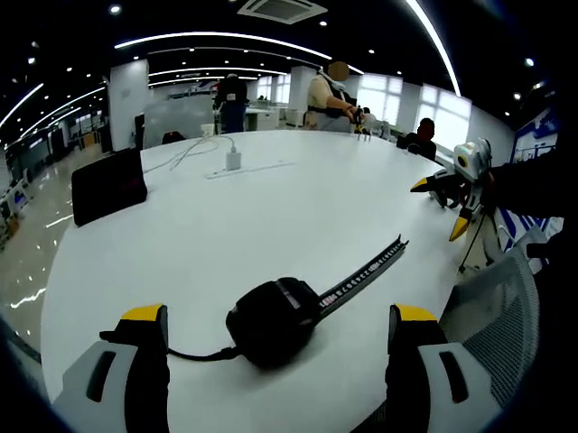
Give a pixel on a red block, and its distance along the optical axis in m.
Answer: The camera can't see the red block from here.
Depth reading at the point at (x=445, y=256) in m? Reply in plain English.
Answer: The camera is 0.313 metres from the point at (x=445, y=256).
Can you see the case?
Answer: yes
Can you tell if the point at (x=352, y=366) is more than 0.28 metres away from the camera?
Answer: no
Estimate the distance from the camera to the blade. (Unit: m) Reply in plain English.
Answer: Looks like 0.265 metres.
